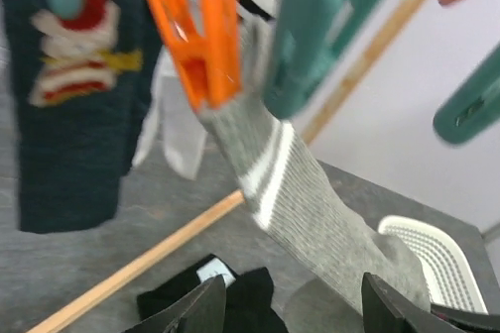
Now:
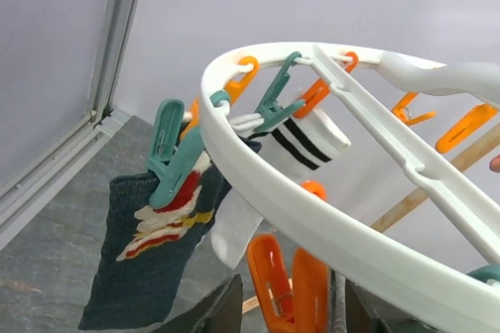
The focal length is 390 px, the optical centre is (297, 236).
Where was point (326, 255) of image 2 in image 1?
moved
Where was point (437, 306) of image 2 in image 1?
moved
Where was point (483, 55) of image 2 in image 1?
out of view
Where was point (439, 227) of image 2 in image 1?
[381, 111]
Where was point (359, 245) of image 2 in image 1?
moved
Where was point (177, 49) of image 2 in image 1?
out of view
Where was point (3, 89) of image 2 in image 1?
out of view
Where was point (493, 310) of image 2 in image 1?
moved
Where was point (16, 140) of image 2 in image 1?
out of view
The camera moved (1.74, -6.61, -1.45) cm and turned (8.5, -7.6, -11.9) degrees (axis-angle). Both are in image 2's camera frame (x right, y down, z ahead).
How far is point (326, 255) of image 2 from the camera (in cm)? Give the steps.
In image 1: it moved, so can't triangulate
Estimated depth ≈ 10.4 cm
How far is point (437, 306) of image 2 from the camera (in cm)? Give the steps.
In image 1: it moved, so can't triangulate
Estimated depth ≈ 9.0 cm
